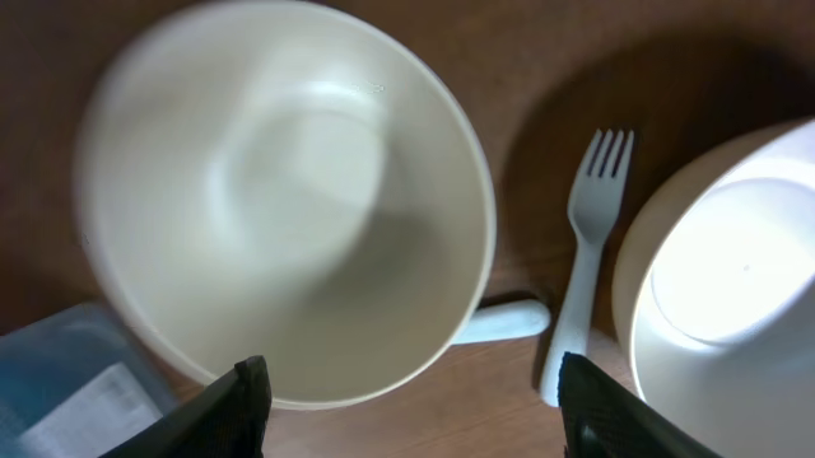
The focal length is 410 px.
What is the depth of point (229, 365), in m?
0.202
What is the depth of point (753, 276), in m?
0.222
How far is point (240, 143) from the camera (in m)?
0.227
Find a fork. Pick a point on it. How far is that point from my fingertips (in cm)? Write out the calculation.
Where the fingertips would meet: pixel (402, 379), depth ≈ 9.5 cm
Fork: pixel (595, 197), depth ≈ 21.9 cm
Ahead = object depth − fingertip depth = 21.9 − 9.5 = 12.4 cm
Right of the fingertips ≈ 10.2 cm
Down from the fingertips ≈ -5.1 cm
Distance = √(ahead² + right² + down²) = √(12.4² + 10.2² + (-5.1)²) = 16.8 cm
